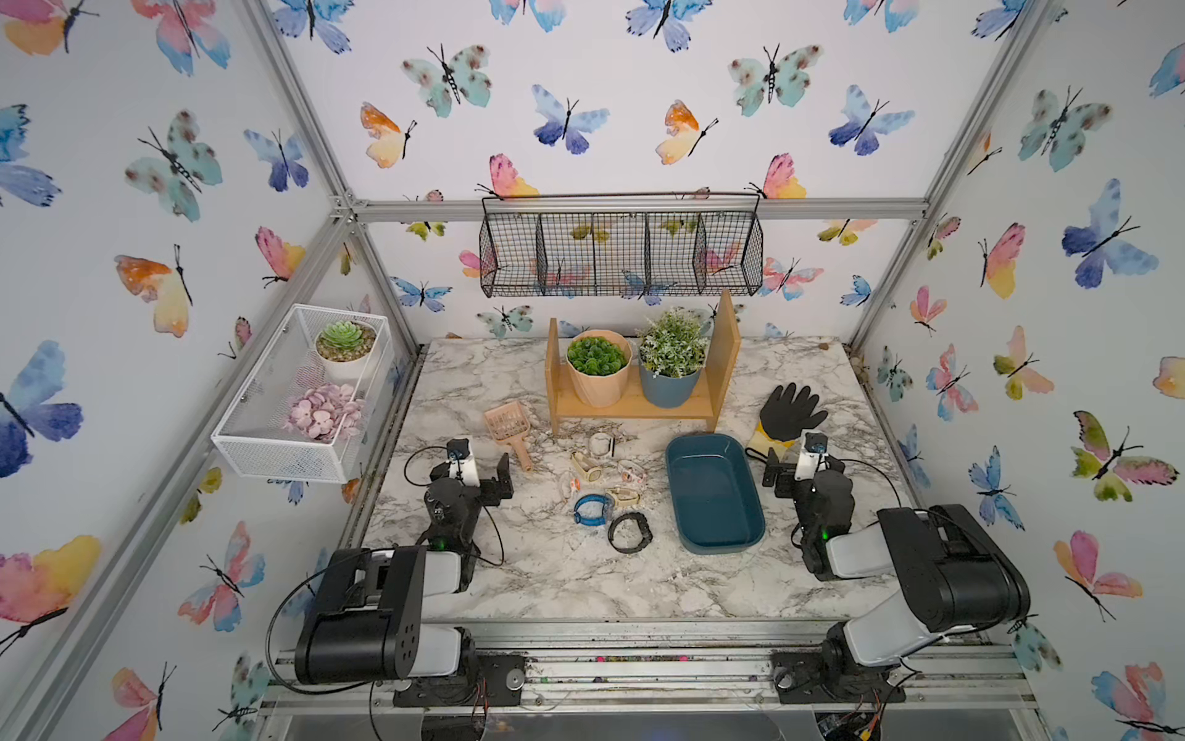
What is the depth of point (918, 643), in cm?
54.4
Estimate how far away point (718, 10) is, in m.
0.72
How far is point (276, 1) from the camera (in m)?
0.71
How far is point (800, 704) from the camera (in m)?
0.73
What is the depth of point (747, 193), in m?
0.95
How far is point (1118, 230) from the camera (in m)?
0.61
